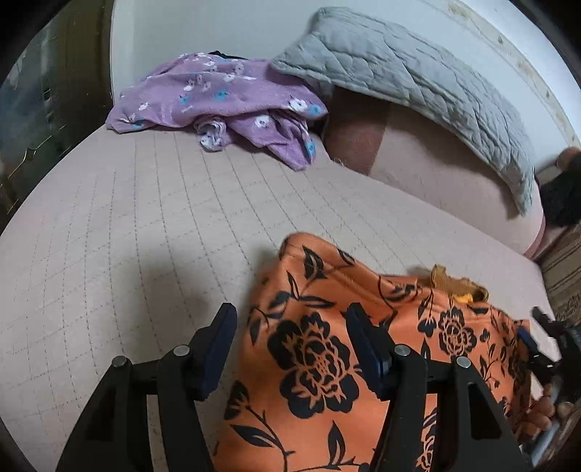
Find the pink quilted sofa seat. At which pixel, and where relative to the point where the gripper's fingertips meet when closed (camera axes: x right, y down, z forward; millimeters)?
(145,225), offset (-154, -61, 73)

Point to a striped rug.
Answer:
(563, 268)

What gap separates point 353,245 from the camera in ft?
0.822

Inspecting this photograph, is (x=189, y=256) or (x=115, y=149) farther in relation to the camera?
(x=115, y=149)

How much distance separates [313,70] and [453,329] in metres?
0.384

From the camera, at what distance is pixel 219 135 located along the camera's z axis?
0.277 m

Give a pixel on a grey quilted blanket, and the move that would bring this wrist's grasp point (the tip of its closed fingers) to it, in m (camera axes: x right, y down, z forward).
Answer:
(417, 80), offset (0.190, -0.286, 0.087)

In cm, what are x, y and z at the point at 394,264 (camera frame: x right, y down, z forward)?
(12.7, 1.8, 24.9)

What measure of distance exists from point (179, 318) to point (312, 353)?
0.107m

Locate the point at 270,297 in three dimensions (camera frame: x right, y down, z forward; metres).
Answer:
(-0.013, 0.033, 0.149)

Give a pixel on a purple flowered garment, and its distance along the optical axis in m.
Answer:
(218,98), 0.258 m

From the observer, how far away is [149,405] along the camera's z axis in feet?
0.362

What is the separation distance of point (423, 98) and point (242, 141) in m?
0.294

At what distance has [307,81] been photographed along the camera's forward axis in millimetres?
288

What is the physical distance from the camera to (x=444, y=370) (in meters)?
0.062

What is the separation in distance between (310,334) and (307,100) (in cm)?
30.1

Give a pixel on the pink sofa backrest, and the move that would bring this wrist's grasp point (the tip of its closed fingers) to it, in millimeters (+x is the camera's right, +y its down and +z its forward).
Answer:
(435,170), offset (287, -189, 219)

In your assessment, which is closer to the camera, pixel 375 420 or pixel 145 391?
pixel 145 391

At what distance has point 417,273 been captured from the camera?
0.817 ft

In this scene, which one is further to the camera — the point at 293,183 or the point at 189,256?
the point at 293,183

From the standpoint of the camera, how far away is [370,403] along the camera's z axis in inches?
5.33

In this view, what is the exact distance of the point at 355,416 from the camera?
0.128 m
